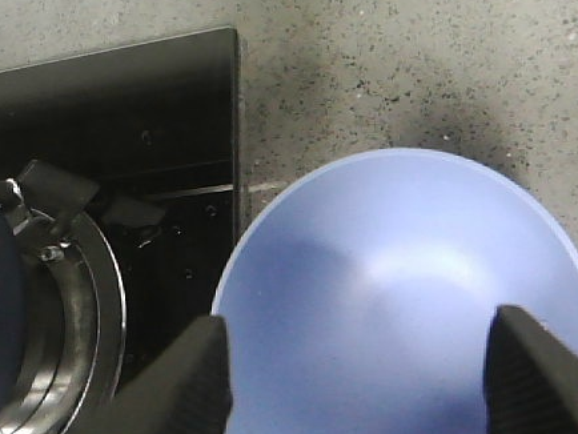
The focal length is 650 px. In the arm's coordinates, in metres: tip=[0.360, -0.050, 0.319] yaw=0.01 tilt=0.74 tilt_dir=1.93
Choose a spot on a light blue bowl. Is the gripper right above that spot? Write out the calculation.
Light blue bowl: at (361, 290)
Going straight down, the gripper lands at: (496, 381)
Offset right in the image ≈ -0.059 m
Offset up in the image ≈ 0.044 m
Image right, in the arm's axes = (cos(yaw), sin(yaw)) = (cos(0.01), sin(0.01)) = (1.000, 0.010)
Image up, in the arm's axes = (-sin(yaw), cos(yaw)) = (-0.010, 1.000)
Move = offset right · image right + offset up · image up = -0.059 · (1.000, 0.010) + 0.044 · (-0.010, 1.000) = (-0.059, 0.043) m
Target = tip + move = (0.360, -0.050) + (-0.059, 0.043) = (0.301, -0.007) m
Length of the move = √((-0.059)² + 0.043²) = 0.073 m
Lined up (within 0.02 m)? 0.073 ≥ 0.02, so no
